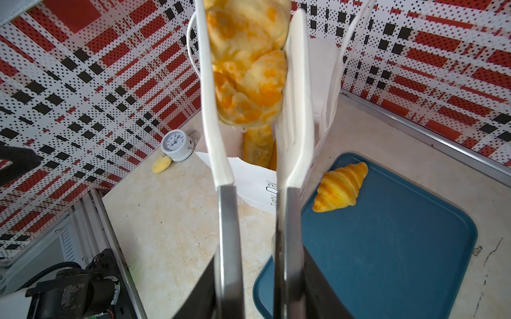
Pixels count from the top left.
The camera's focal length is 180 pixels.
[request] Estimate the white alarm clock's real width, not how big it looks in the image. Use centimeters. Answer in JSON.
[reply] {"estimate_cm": 9.6}
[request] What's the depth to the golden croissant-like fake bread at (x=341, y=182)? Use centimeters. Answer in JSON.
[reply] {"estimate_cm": 37.0}
